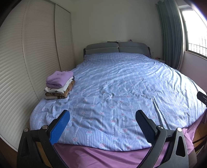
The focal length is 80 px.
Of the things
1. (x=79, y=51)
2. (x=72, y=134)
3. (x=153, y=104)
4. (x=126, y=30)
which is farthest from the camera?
(x=79, y=51)

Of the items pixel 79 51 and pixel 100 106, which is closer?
pixel 100 106

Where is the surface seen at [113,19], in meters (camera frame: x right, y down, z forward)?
(0.319, -2.055, 1.732)

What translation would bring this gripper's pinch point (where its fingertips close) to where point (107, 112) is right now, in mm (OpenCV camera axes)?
(23, 88, 256)

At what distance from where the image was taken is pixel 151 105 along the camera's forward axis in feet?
1.272

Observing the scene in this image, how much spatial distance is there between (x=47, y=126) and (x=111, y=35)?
253.2cm

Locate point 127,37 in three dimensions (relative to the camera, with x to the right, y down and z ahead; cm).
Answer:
(76.2, -151.1, 197.8)

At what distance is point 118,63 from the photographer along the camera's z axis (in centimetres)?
114.1

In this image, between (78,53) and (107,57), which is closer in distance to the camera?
(107,57)

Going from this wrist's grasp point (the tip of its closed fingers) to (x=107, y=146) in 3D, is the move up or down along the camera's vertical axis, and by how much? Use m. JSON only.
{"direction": "down", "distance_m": 0.179}

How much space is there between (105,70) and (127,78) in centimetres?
32.7

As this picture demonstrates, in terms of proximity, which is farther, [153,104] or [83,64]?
[83,64]

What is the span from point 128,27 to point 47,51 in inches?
89.11

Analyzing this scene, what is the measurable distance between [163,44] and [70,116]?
2.936m

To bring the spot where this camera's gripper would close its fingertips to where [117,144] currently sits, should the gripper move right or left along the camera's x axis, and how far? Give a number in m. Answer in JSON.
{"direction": "right", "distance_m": 0.058}

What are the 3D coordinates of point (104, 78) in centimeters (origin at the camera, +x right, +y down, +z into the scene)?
(1.9, -8.7, 70.4)

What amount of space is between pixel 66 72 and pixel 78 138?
1.647ft

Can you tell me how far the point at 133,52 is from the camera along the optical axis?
72.50 inches

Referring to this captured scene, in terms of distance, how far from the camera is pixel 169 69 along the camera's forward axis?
0.836 metres

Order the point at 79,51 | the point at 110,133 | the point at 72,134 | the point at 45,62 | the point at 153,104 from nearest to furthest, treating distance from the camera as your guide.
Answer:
the point at 72,134 < the point at 110,133 < the point at 153,104 < the point at 45,62 < the point at 79,51

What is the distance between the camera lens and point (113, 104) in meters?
0.433

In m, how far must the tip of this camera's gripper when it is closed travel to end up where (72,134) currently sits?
0.234

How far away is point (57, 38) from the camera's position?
137.4 cm

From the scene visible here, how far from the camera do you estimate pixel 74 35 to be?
2.018m

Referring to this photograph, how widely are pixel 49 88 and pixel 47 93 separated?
41mm

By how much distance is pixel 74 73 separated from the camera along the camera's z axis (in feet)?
3.113

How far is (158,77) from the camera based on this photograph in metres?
0.650
